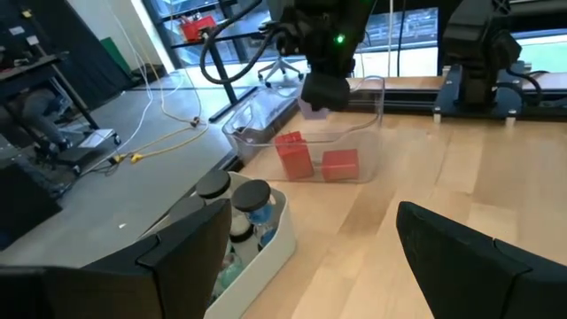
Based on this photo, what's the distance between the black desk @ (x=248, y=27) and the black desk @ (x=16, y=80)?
2.118 m.
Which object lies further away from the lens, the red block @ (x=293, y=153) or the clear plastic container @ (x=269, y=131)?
The clear plastic container.
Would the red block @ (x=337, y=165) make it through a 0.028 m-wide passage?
No.
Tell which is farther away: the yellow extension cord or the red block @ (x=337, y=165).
The yellow extension cord.
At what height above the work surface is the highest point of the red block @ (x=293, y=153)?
0.081 m.
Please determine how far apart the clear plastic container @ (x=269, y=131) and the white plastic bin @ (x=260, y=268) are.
0.352 m.
